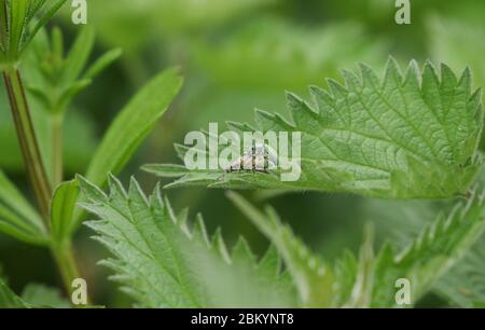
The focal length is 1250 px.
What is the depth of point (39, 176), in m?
0.230
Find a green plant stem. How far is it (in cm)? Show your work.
Pixel: (57, 149)
Edge pixels: (56, 186), (57, 114)
Apparent size = sqrt((57 - 56)**2 + (186 - 114)**2) = 72 px
Real size ~ 1.4 cm
Depth = focal length * real size / apparent size = 1250 * 1.4 / 72 = 24.3 cm
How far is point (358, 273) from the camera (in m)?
0.234
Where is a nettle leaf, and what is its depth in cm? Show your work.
Pixel: (178, 255)
Edge pixels: (83, 205), (294, 304)
Apparent size = sqrt((294 - 83)**2 + (304 - 205)**2) = 233 px
Real size ~ 4.1 cm
Depth = focal length * real size / apparent size = 1250 * 4.1 / 233 = 22.0 cm
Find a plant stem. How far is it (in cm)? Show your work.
Pixel: (38, 166)
Edge pixels: (12, 67), (70, 291)
Apparent size = sqrt((70 - 12)**2 + (291 - 67)**2) = 231 px
Real size ~ 4.2 cm
Depth = focal length * real size / apparent size = 1250 * 4.2 / 231 = 22.7 cm
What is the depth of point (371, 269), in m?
0.232
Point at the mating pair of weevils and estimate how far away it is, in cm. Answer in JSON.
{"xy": [255, 160], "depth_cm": 21.3}
